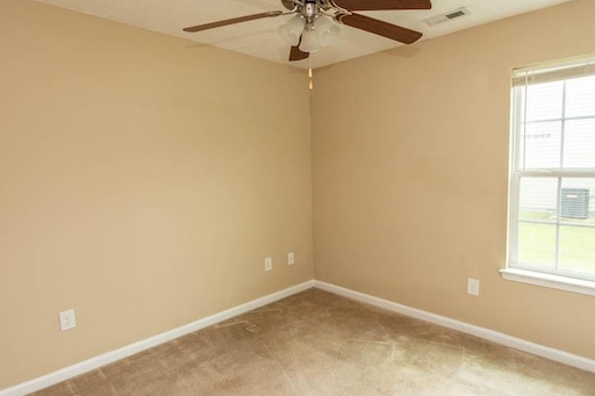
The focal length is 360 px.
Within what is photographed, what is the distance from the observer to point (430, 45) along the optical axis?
2832mm

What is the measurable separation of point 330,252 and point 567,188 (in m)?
2.20

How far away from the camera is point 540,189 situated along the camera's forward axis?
96.4 inches

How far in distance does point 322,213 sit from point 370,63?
1571mm

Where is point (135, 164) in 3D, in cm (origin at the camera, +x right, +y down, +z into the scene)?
(-117, -24, 270)

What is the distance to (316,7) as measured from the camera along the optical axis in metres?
1.62

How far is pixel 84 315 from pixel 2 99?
1424 mm

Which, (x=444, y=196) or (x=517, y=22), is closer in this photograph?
(x=517, y=22)

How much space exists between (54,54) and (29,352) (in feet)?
6.08

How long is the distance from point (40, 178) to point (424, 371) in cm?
273

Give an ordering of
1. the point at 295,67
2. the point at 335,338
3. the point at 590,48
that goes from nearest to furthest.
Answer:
the point at 590,48, the point at 335,338, the point at 295,67

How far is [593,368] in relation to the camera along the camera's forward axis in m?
2.22

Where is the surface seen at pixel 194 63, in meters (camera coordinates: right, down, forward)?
(-0.82, -1.08, 2.96)

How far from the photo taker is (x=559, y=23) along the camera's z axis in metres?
2.20

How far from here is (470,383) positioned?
2.18m

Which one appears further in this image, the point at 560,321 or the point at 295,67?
the point at 295,67

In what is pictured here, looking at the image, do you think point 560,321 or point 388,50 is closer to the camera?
point 560,321

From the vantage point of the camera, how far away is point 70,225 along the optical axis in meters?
2.45

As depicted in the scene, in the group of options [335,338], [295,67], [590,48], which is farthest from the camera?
[295,67]

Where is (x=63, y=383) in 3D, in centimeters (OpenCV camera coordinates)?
(-149, 119, 241)

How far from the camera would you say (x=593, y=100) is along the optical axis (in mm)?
2183

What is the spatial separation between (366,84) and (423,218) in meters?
1.33

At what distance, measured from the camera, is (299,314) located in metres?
3.31
